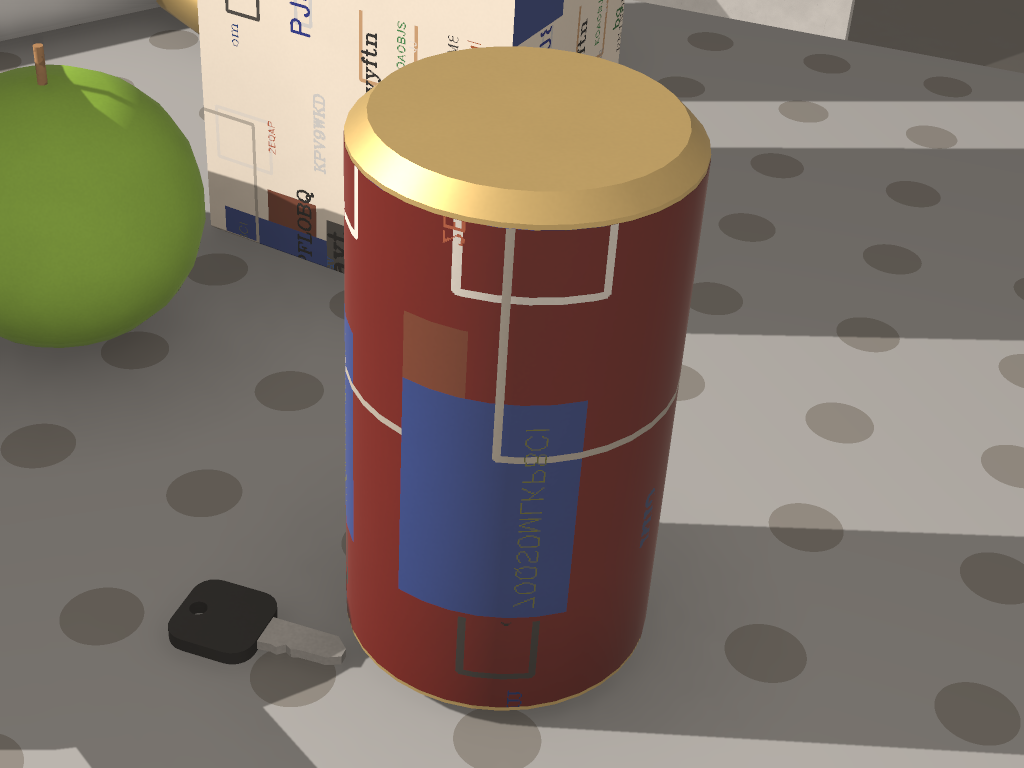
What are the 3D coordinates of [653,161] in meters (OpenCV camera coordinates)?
(0.024, -0.038, 0.273)

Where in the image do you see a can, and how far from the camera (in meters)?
[512, 365], 0.277 meters

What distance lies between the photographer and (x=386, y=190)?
10.58 inches

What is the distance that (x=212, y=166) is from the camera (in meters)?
0.472

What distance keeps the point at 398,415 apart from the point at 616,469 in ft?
0.138

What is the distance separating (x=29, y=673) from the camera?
333mm

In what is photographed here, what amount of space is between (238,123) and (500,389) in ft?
0.684

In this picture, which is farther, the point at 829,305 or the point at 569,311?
the point at 829,305

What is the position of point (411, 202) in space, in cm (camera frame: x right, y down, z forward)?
(-1.7, -3.0, 26.6)

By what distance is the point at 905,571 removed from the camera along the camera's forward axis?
37.5 centimetres

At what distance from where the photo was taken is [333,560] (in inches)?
14.44

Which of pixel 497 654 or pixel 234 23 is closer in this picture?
pixel 497 654

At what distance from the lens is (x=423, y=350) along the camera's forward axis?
281 mm

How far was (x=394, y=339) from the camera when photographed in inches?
11.18

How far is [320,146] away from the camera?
447mm

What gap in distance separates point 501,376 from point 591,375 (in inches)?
0.63

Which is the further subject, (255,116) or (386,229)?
(255,116)

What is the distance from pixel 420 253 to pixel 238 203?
0.217 metres
